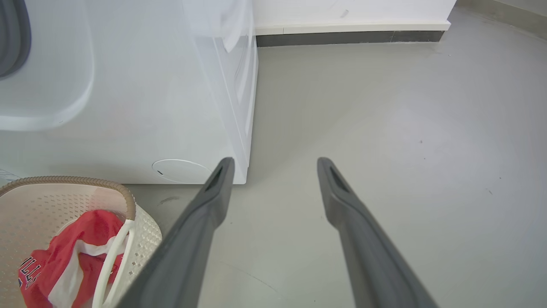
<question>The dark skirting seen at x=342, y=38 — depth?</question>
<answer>76.8 cm</answer>
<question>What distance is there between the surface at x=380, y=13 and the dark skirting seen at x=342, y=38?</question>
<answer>13.8 cm</answer>
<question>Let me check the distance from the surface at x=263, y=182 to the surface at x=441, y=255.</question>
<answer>38.2 cm</answer>
